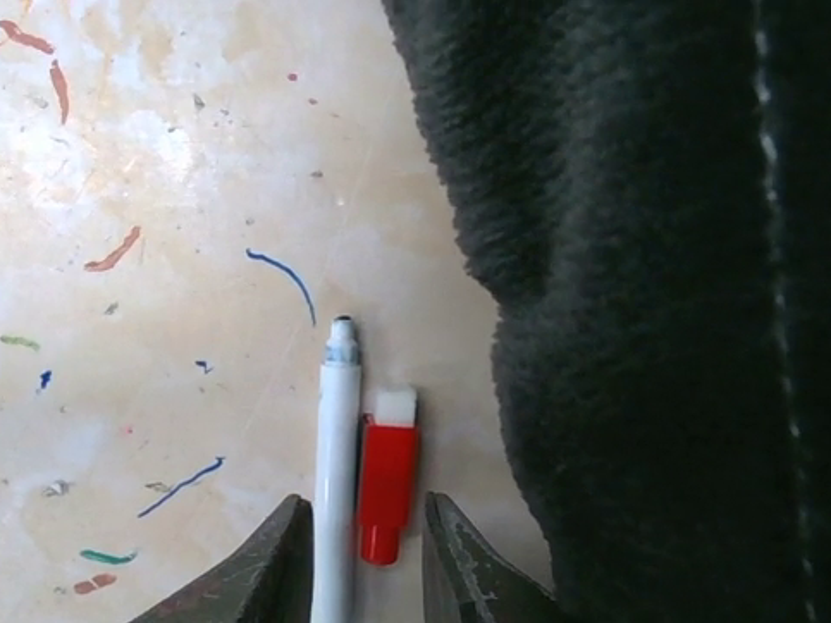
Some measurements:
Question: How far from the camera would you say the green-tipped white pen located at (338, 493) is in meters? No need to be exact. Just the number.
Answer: 0.17

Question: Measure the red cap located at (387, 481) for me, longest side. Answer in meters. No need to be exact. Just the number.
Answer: 0.04

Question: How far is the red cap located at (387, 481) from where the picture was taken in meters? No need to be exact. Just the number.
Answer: 0.17

